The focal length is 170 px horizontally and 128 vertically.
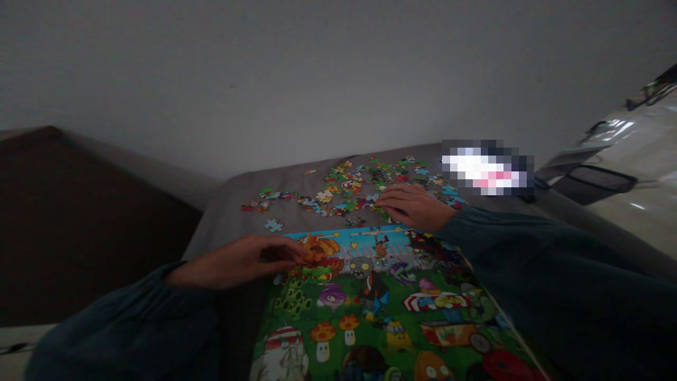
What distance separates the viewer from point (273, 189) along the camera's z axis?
1.330 feet

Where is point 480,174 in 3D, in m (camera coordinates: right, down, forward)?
(0.293, -0.047, 0.362)

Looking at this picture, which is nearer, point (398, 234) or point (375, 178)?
point (398, 234)

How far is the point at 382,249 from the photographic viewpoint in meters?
0.272

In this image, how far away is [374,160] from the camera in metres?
0.455

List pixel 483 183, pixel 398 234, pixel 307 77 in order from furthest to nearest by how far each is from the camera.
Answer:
pixel 307 77
pixel 483 183
pixel 398 234

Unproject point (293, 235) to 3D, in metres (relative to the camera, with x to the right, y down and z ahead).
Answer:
(-0.090, 0.106, 0.305)

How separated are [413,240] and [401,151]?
32.7 cm

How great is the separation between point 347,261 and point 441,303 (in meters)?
0.131

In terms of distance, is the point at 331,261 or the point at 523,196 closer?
the point at 331,261

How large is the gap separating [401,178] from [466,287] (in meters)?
0.270

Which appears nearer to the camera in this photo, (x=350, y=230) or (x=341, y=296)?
(x=341, y=296)

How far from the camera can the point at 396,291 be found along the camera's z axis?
8.79 inches

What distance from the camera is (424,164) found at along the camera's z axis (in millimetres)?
426

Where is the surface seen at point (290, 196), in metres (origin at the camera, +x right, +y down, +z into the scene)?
(-0.120, 0.016, 0.382)

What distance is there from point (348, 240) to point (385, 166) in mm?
260

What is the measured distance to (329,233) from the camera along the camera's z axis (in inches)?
11.98

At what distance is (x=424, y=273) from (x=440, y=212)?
116mm

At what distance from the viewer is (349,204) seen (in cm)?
35.0

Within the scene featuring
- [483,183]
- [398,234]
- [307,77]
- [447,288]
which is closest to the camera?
[447,288]

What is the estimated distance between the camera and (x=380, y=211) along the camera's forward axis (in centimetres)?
32.9

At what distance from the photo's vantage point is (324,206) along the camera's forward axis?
352 millimetres

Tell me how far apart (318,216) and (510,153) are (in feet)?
1.591
